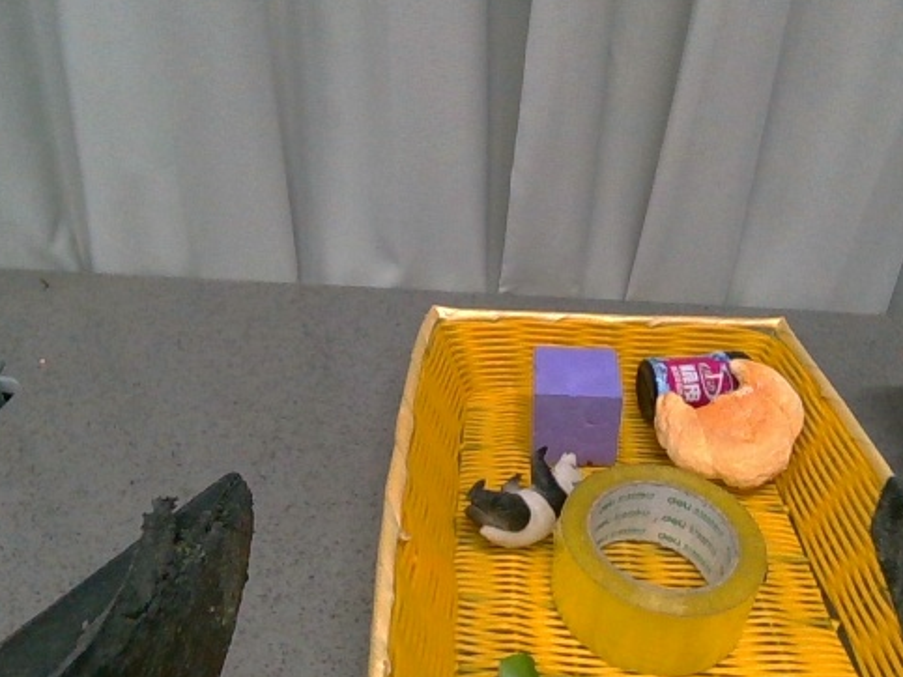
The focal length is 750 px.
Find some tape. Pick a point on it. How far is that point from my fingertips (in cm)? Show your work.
Where the fingertips would meet: at (562, 500), depth ≈ 10.2 cm
Tape: at (644, 625), depth ≈ 36.3 cm
Ahead = object depth − fingertip depth = 36.3 − 10.2 = 26.1 cm
Right of the fingertips ≈ 6.6 cm
Down from the fingertips ≈ 10.9 cm
Straight-line distance = √(ahead² + right² + down²) = √(26.1² + 6.6² + 10.9²) = 29.0 cm
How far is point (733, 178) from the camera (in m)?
0.657
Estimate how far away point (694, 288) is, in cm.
72.7
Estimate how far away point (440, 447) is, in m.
0.486
